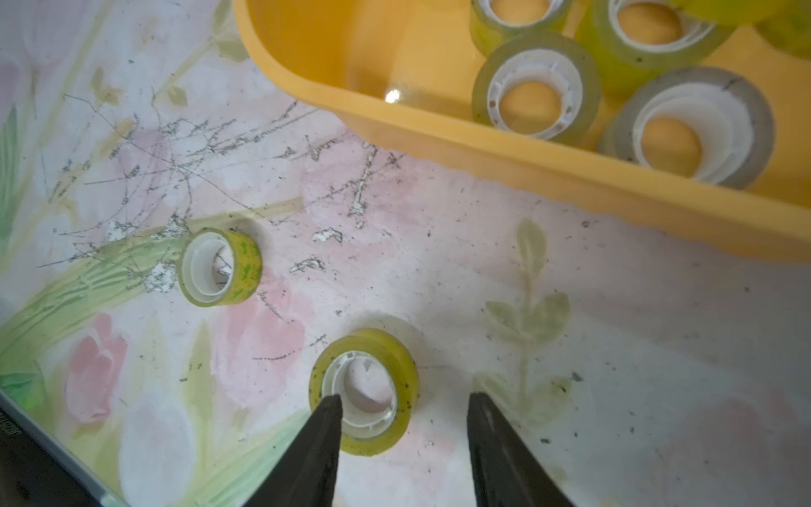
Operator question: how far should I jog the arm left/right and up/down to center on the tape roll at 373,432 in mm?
13mm to the left / 35mm down
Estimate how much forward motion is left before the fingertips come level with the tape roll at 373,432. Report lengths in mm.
16mm
